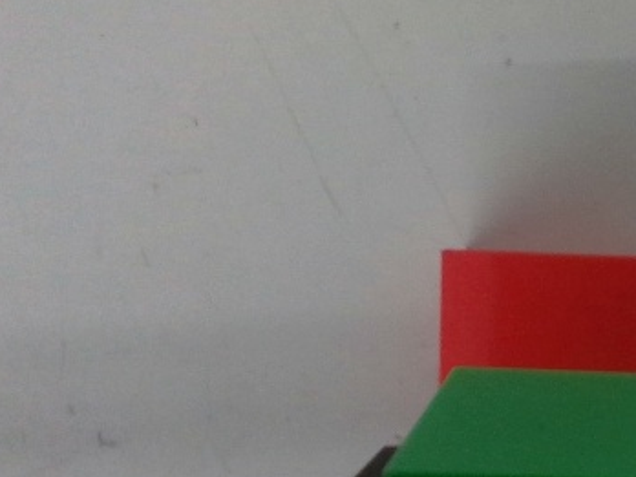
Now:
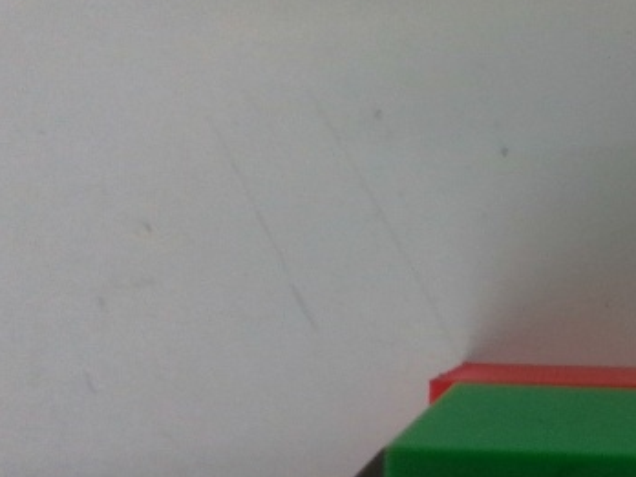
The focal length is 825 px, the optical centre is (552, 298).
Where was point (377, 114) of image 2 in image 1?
[395, 25]
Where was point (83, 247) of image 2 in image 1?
[139, 138]
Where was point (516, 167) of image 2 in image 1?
[517, 76]
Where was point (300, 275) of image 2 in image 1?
[327, 168]
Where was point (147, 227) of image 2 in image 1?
[194, 122]
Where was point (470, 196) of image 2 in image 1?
[477, 102]
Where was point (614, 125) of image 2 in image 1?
[606, 40]
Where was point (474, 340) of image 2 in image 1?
[478, 230]
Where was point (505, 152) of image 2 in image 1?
[508, 63]
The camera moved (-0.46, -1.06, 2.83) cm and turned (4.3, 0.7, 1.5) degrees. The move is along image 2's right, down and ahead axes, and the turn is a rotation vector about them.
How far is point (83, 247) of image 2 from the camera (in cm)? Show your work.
In image 1: (139, 138)
Lens distortion: small
With the camera's turn undone = (139, 138) rotated by (-4.3, -0.7, -1.5) degrees = (128, 212)
Parallax in x = 128 - 83 = 45 px
Pixels from centre = 128 - 552 = -424 px
Depth = (focal length · move right - pixels from centre · move ahead) / parallax = (825 · (-0.46) - (-424) · 2.83) / 45 = (-379.5 - (-1199.92)) / 45 = 820.42 / 45 = 18.2 cm
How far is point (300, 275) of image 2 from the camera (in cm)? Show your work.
In image 1: (327, 168)
Lens distortion: small
With the camera's turn undone = (327, 168) rotated by (-4.3, -0.7, -1.5) degrees = (316, 236)
Parallax in y = 236 - 275 = -39 px
Pixels from centre = 236 - 298 = -62 px
Depth = (focal length · move down - pixels from centre · move ahead) / parallax = (825 · (-1.06) - (-62) · 2.83) / (-39) = (-874.5 - (-175.46)) / (-39) = -699.04 / (-39) = 17.9 cm
